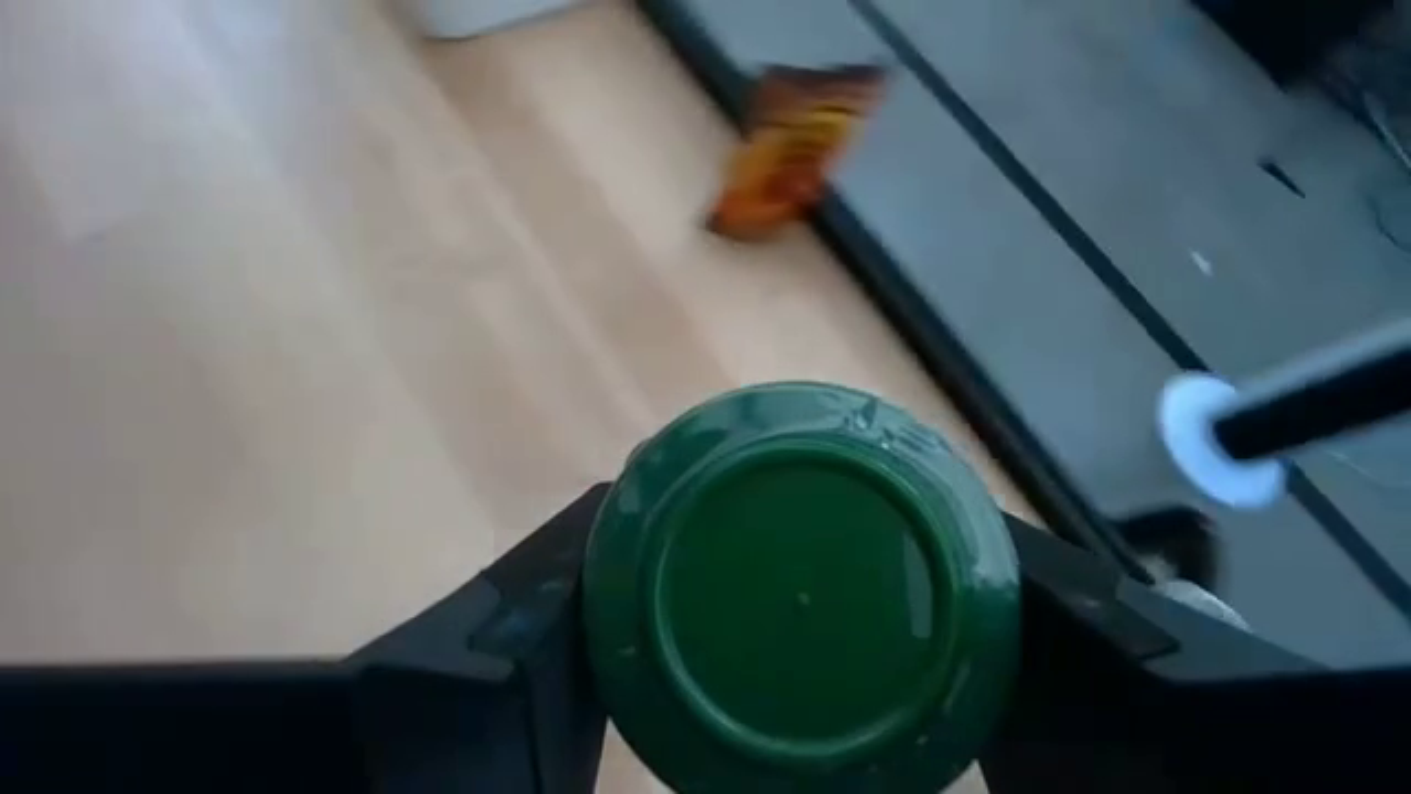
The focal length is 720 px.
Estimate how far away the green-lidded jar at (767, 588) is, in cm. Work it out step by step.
Real size ≈ 4.4 cm
Edge pixels: (585, 588), (1017, 588)
Apparent size = 1017 − 585 = 432 px
Depth = focal length × real size ÷ apparent size = 720 × 4.4 ÷ 432 = 7.3 cm
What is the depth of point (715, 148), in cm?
43.3
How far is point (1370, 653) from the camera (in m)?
1.439
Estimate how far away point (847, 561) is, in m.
0.070
